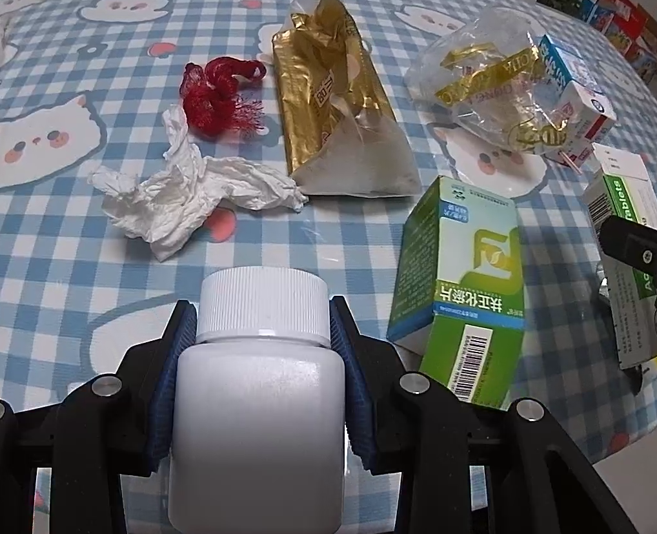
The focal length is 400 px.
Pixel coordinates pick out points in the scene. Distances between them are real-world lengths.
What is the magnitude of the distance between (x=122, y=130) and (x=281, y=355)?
0.219m

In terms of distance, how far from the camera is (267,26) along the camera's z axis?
0.310 meters

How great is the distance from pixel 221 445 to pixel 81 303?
0.142 m

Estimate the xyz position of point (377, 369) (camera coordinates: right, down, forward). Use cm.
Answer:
(1.2, 2.4, 9.2)

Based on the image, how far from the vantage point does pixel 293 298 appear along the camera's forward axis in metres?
0.099

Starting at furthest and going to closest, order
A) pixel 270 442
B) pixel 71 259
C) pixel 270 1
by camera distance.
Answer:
1. pixel 270 1
2. pixel 71 259
3. pixel 270 442

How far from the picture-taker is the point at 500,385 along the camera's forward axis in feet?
0.531

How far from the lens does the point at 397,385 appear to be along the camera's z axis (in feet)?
0.276

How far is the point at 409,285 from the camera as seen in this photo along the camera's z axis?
0.638 ft

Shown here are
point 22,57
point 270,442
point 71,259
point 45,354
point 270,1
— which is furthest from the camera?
point 270,1

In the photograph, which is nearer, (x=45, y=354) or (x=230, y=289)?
(x=230, y=289)

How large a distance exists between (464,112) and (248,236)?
17.7cm

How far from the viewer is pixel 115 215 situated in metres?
0.160

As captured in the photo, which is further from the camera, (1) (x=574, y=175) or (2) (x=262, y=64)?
(1) (x=574, y=175)

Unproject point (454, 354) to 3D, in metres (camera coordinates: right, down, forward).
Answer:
(0.053, 0.037, 0.159)

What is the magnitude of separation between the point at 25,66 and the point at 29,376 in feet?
0.920

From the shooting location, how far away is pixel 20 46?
0.835 ft

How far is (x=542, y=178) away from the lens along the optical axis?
0.281m

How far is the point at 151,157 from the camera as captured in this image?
0.224 meters

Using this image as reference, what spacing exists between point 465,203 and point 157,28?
0.306 meters

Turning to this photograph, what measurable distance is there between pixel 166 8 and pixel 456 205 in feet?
1.094

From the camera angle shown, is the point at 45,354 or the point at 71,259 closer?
the point at 45,354

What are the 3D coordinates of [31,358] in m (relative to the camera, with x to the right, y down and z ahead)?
(-0.146, 0.052, 0.156)
